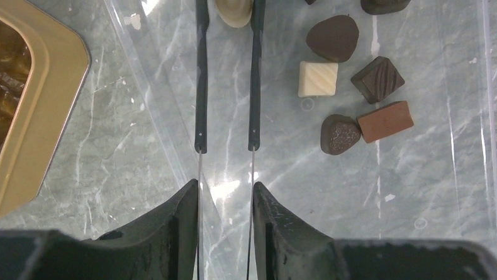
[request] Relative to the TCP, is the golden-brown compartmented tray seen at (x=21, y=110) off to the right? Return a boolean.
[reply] False
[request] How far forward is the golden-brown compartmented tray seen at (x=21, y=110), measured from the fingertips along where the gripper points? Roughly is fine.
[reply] 54 mm
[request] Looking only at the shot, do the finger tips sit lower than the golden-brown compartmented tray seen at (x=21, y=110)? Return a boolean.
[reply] True
